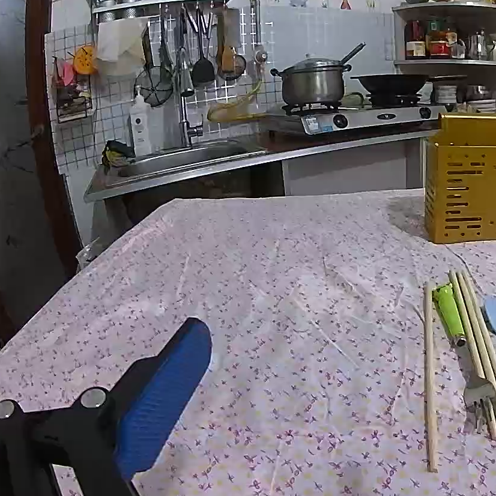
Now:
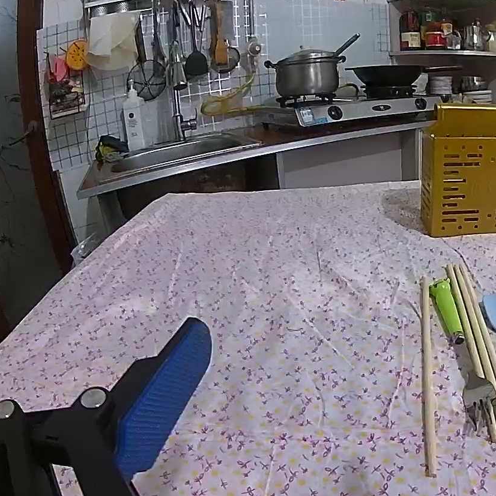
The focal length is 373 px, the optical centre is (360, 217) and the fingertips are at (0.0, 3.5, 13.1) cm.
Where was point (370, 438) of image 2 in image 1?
[374, 435]
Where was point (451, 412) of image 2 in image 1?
[453, 410]
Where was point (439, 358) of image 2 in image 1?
[441, 359]
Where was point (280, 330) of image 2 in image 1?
[286, 331]
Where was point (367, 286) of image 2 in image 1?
[372, 290]
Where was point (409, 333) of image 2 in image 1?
[412, 335]
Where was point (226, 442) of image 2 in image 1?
[233, 438]
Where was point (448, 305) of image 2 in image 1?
[450, 309]
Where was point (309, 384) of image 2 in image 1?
[315, 383]
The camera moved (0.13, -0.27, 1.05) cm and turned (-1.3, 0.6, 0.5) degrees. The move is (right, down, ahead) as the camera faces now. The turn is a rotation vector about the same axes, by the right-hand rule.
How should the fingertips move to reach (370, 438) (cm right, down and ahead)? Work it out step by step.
In image 1: (374, 435)
Lens distortion: too large to triangulate
Depth ≈ 20.3 cm
Right of the camera ≈ 0.6 cm
Down from the camera ≈ 13.8 cm
From the fingertips = (right, down, depth) − fingertips = (0.6, 13.8, 20.3) − (0.0, 3.5, 13.1) = (0.6, 10.3, 7.2) cm
Would the fingertips close on that exact spot? no
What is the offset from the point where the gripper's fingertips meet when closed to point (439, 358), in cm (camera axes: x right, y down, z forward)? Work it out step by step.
In image 1: (441, 359)
Lens distortion: too large to triangulate
Depth ≈ 27.0 cm
Right of the camera ≈ 6.2 cm
Down from the camera ≈ 10.9 cm
From the fingertips = (right, down, depth) − fingertips = (6.2, 10.9, 27.0) − (0.0, 3.5, 13.1) = (6.2, 7.4, 13.9) cm
Would the fingertips close on that exact spot? no
